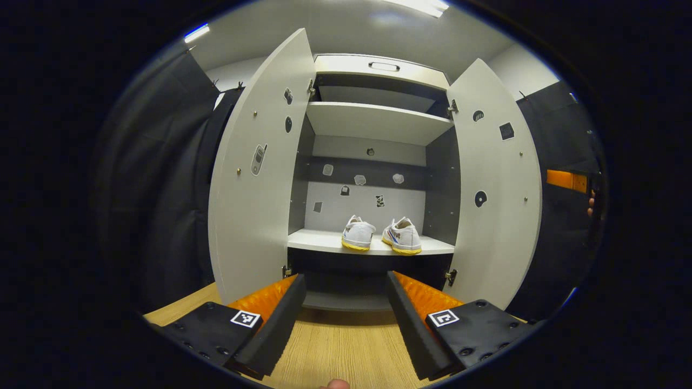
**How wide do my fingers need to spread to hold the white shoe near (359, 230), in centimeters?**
6.9 cm

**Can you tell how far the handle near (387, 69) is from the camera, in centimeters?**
44.2 cm

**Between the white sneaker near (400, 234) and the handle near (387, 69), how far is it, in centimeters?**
61.4 cm

